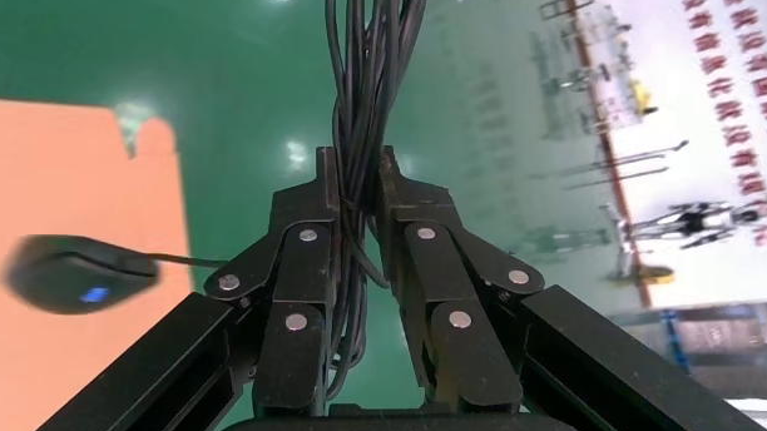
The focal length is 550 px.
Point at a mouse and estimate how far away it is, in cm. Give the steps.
Pixel: (73, 273)
Edge pixels: (5, 272), (158, 278)
Span in the image = sqrt((158 - 5)**2 + (278 - 272)**2) = 153 px
Physical span ~ 15.3 cm
Distance from the camera = focal length * physical span / span in the image = 550 * 15.3 / 153 = 55.0 cm
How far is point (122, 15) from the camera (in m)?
0.657
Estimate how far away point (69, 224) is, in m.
0.512
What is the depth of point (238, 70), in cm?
80.7
